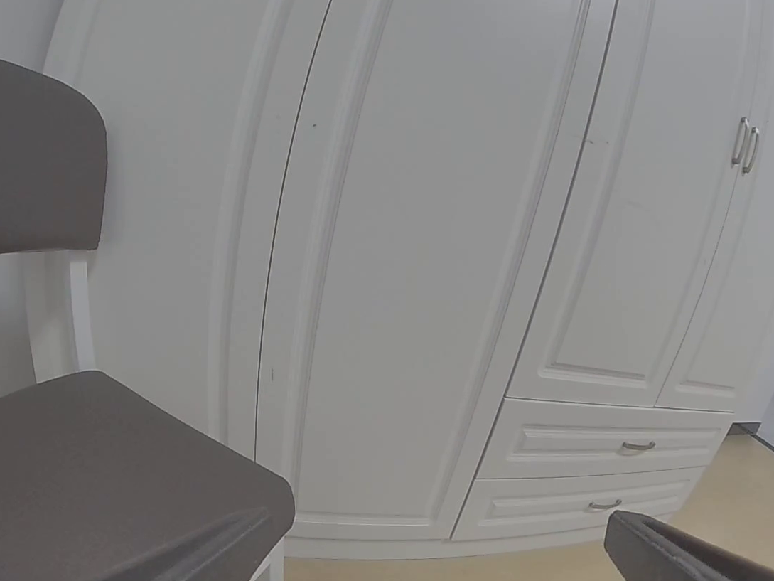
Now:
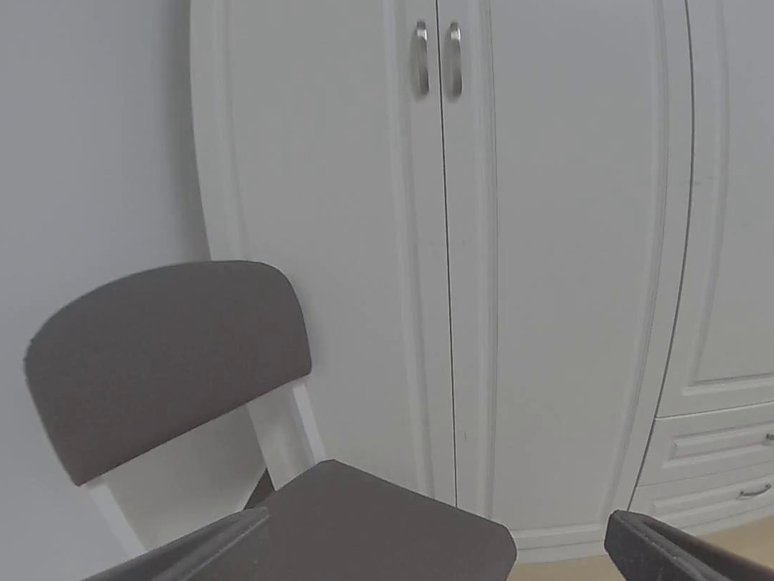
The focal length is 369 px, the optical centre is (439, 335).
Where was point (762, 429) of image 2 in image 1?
[619, 436]
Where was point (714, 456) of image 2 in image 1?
[564, 458]
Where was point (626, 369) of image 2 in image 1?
[477, 329]
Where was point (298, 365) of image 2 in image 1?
[86, 231]
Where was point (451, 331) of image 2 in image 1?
[275, 231]
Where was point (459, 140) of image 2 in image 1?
[344, 17]
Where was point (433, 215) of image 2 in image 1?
[288, 87]
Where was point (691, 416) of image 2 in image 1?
[544, 404]
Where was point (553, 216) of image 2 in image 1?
[424, 125]
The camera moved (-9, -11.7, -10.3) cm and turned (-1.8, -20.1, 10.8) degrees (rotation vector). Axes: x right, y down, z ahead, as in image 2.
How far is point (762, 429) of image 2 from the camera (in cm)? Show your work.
Same point in image 1: (619, 436)
Lens distortion: too large to triangulate
Depth ~ 67.1 cm
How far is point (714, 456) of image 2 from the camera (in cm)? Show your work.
Same point in image 1: (564, 458)
Lens distortion: too large to triangulate
Depth ~ 69.5 cm
